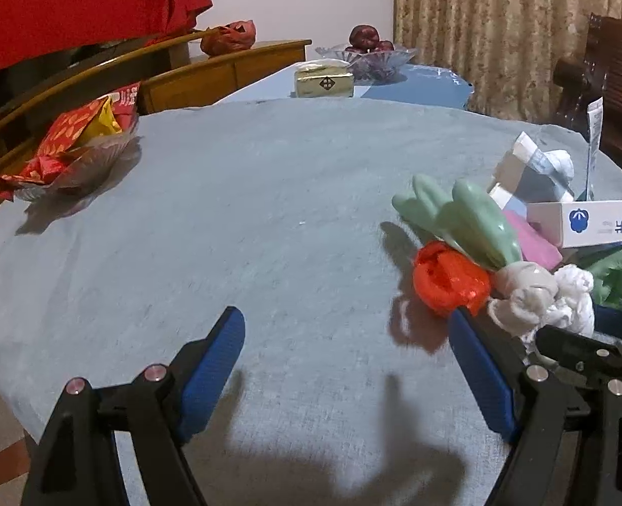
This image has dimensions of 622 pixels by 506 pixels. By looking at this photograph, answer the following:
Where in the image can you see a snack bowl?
(73, 149)

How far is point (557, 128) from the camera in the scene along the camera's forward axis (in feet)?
1.255

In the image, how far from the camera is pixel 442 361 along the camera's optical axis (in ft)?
0.536

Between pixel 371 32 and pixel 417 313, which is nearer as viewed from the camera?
pixel 417 313

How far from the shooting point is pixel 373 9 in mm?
1791

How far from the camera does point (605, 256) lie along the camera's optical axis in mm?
150

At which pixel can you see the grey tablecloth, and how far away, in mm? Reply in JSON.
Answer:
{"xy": [254, 214], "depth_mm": 294}

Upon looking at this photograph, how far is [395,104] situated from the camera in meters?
0.498

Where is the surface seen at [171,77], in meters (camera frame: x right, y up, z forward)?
(-0.558, 0.649, 0.963)

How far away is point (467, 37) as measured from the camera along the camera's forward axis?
160.1cm

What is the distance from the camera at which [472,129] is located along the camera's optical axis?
0.409 m

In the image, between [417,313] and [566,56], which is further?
[566,56]

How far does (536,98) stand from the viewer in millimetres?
1478

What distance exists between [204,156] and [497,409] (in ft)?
1.464

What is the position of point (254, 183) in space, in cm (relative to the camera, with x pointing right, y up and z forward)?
(-6.4, 7.7, 33.9)

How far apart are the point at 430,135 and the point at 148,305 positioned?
407 millimetres

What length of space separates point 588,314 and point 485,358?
10.5 centimetres

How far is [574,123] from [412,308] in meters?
1.334

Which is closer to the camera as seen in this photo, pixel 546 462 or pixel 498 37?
pixel 546 462
